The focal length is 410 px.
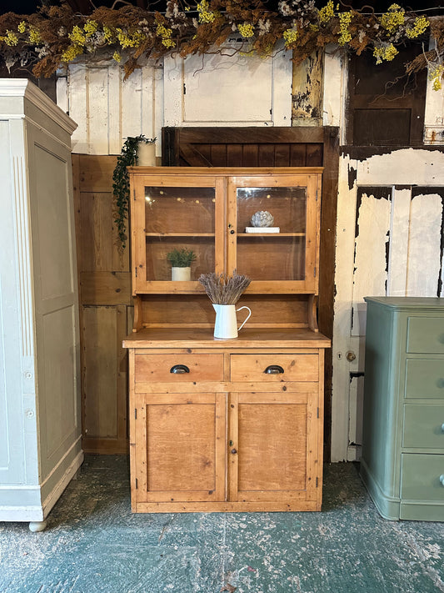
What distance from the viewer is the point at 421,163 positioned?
249cm

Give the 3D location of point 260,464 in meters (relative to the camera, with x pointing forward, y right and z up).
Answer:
(2.14, 0.20, -0.87)

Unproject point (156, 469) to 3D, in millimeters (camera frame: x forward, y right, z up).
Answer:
(2135, -343, -903)

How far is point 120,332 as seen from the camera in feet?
8.84

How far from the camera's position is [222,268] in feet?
7.52

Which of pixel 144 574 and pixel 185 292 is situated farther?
pixel 185 292

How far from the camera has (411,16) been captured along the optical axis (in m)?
2.28

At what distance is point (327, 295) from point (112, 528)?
5.78 feet

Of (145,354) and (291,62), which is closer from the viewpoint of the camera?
(145,354)

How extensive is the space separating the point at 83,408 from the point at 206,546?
1.26 meters

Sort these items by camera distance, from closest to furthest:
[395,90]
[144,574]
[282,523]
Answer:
[144,574] < [282,523] < [395,90]

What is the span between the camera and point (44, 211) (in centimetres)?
210

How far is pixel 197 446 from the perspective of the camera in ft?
7.00

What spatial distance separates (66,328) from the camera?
2.38 metres

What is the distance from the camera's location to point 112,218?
2.65 m

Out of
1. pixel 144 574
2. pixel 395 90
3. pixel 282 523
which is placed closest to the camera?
pixel 144 574

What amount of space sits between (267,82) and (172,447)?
2.18 metres

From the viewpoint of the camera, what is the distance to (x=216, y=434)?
83.7 inches

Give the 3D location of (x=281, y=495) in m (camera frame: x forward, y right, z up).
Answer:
(2.14, 0.31, -1.04)

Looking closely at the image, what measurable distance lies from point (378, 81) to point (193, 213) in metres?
1.38

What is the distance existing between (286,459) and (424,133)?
207 cm

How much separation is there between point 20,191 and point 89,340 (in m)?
1.13

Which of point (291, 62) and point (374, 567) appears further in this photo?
point (291, 62)
